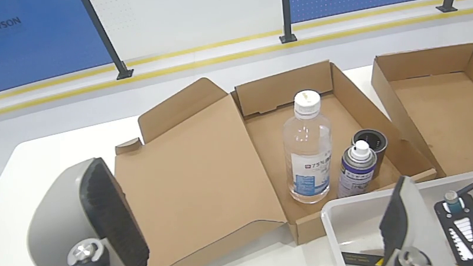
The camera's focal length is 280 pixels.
How wide is the bottle at pixel (307, 136) where the fingers would close on it, in inches?
2.4
